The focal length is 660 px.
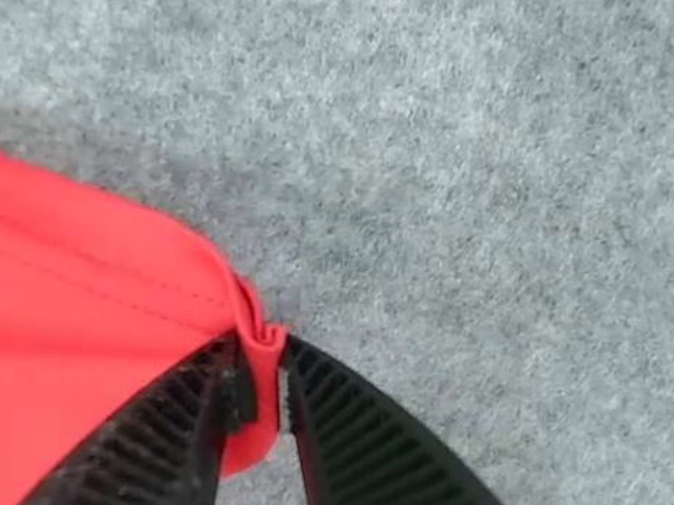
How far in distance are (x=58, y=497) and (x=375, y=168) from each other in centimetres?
9.9

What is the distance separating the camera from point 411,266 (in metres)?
0.163

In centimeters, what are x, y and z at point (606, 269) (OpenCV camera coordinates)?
(7.1, 0.5, 17.8)

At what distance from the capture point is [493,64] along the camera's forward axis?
6.20 inches

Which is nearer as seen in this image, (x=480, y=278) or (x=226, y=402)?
(x=226, y=402)

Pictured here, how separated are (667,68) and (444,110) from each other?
6.0 cm

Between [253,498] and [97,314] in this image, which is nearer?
[97,314]

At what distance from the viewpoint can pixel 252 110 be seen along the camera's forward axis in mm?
145

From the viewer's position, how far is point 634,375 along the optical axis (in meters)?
0.187

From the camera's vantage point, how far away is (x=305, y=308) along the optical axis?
0.158 metres

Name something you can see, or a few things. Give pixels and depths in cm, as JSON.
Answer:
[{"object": "red shirt", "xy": [23, 316], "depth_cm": 13.3}]

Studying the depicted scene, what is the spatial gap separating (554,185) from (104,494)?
128 millimetres

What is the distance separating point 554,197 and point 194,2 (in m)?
0.098

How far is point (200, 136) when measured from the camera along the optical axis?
0.143 metres

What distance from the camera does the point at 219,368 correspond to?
0.120 metres

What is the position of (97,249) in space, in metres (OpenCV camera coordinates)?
(-0.049, -0.001, 0.134)

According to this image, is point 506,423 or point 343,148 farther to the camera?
point 506,423

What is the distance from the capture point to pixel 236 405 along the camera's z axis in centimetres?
12.2
